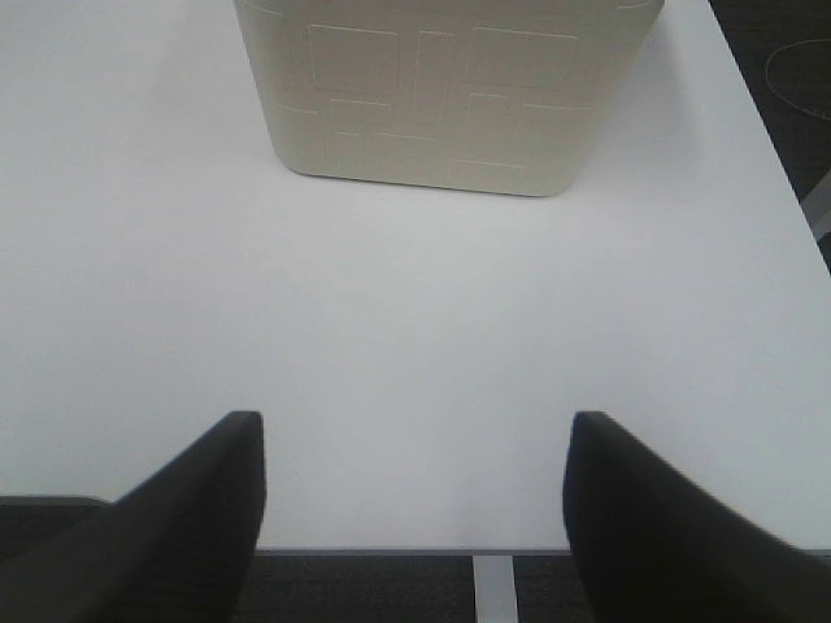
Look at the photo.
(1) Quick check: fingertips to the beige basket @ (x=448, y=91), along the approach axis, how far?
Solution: Roughly 287 millimeters.
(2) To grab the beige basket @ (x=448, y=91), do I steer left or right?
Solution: Right, as far as I can tell.
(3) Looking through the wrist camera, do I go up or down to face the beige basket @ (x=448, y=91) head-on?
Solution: Up, in its own frame.
